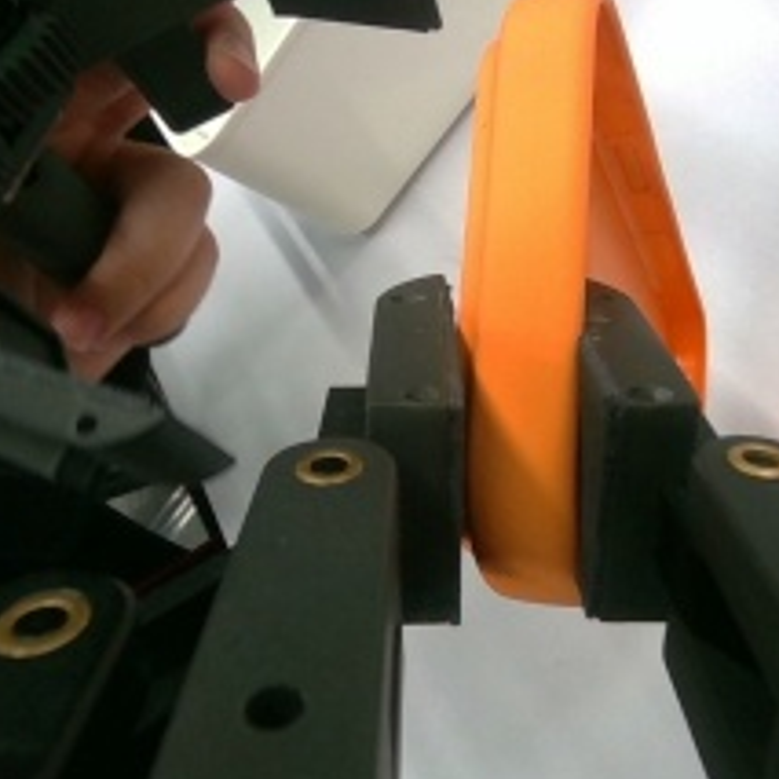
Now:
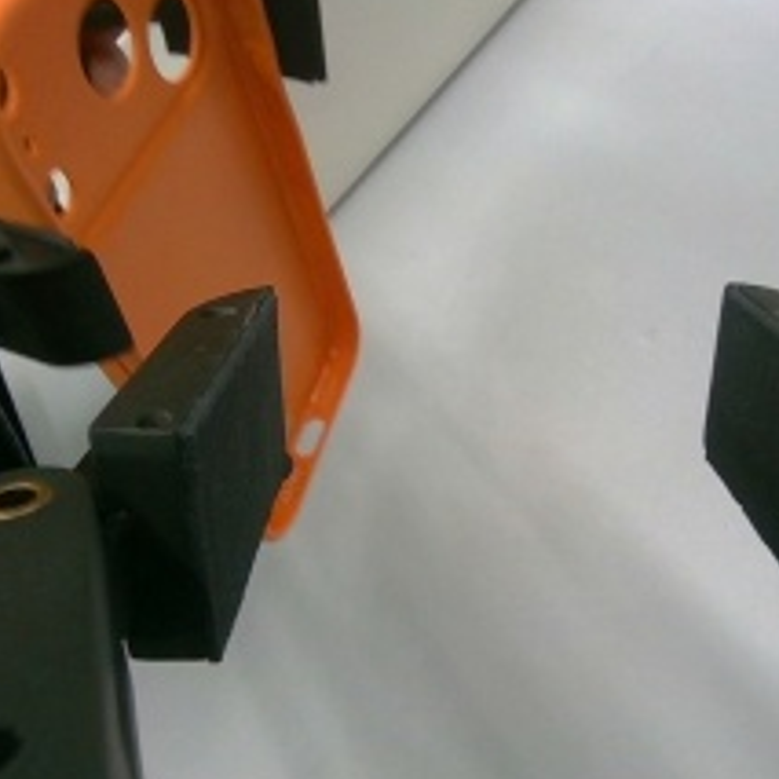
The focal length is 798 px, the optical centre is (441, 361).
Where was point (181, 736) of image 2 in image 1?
hidden
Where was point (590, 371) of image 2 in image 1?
[753, 305]
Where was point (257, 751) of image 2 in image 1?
[415, 694]
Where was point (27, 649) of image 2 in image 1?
on the gripper
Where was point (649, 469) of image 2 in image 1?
out of view
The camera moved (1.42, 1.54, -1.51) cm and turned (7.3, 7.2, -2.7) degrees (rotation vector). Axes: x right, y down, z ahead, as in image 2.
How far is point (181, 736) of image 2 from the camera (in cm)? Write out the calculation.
Same point in image 1: hidden, so can't triangulate
Estimated depth ≈ 29.4 cm
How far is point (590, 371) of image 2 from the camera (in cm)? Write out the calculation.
Same point in image 1: (753, 305)
Lens distortion: small
With the camera's turn undone = (753, 305) rotated by (-7.3, -7.2, 2.7) degrees = (642, 419)
Shift in x = 642 - 590 = 52 px
Pixels from centre = 642 - 441 = 201 px
Depth = (focal length × move right - pixels from centre × move ahead) / shift = (798 × 1.42 - 201 × (-1.51)) / 52 = (1133.16 - (-303.51)) / 52 = 1436.67 / 52 = 27.6 cm
